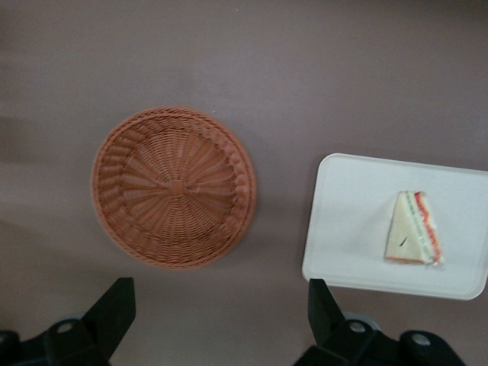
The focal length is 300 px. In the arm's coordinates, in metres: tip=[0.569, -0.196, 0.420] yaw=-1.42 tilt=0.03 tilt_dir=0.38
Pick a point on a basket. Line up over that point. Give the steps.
Basket: at (173, 179)
Spot straight below the gripper: (240, 187)
Offset right in the picture ≈ -0.126 m
Offset up in the picture ≈ 0.015 m
Picture right, in the arm's axes = (cos(yaw), sin(yaw)) = (cos(-1.42), sin(-1.42)) = (0.150, -0.989)
Picture up, in the arm's axes = (-sin(yaw), cos(yaw)) = (0.989, 0.150)
Move = offset right * picture right + offset up * picture up = -0.126 * (0.150, -0.989) + 0.015 * (0.989, 0.150) = (-0.004, 0.127) m
Target = tip + move = (0.569, -0.196) + (-0.004, 0.127) = (0.565, -0.069) m
Distance to move = sqrt((-0.004)^2 + 0.127^2) = 0.127 m
Lined up before moving (within 0.02 m)? 0.127 >= 0.02, so no
